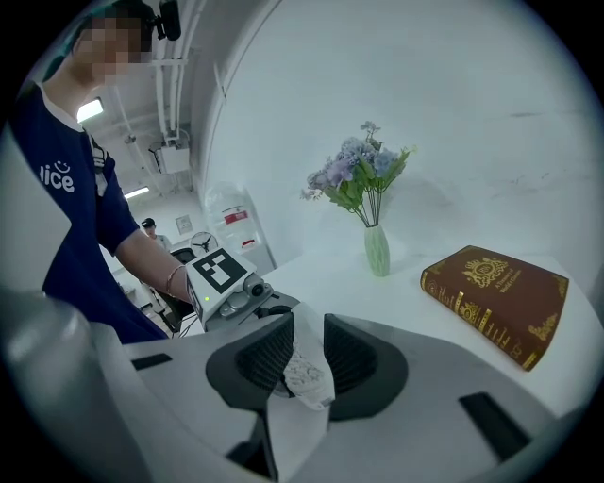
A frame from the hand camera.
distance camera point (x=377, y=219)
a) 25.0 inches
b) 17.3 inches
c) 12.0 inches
c) 12.0 inches
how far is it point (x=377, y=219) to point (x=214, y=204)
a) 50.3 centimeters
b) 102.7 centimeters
b) 102.7 centimeters
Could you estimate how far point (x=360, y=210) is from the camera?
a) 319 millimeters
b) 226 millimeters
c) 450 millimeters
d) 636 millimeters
a) 319 millimeters
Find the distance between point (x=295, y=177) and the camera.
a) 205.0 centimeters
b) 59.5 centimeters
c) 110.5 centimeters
b) 59.5 centimeters
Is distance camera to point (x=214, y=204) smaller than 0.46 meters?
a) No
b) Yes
a) No
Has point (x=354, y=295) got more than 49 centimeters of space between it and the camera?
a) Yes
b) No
b) No
